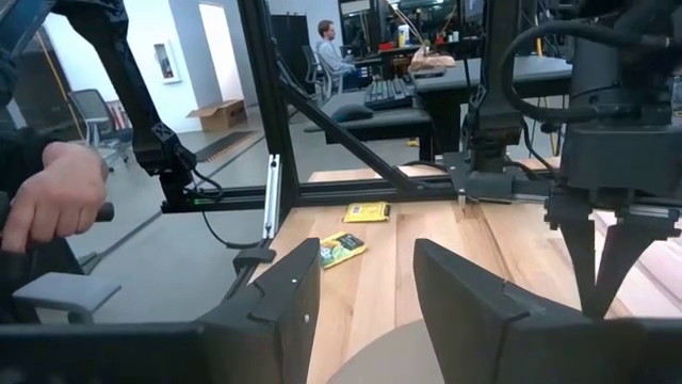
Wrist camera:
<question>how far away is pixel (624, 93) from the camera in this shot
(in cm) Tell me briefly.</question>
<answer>The estimated depth of pixel (624, 93) from the camera is 21.7 centimetres.</answer>
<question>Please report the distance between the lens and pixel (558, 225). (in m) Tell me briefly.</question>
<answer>The camera sees pixel (558, 225) at a depth of 0.235 metres.</answer>
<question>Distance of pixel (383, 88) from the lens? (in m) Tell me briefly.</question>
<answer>Looking through the camera, pixel (383, 88) is about 1.266 metres away.</answer>
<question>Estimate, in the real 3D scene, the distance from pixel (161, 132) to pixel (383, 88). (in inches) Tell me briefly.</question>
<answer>The distance of pixel (161, 132) from pixel (383, 88) is about 33.1 inches.</answer>
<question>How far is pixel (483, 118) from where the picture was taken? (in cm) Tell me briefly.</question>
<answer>From the viewpoint of this photo, pixel (483, 118) is 52.3 centimetres away.</answer>
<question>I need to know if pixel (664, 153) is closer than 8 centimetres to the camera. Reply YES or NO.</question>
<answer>NO.</answer>
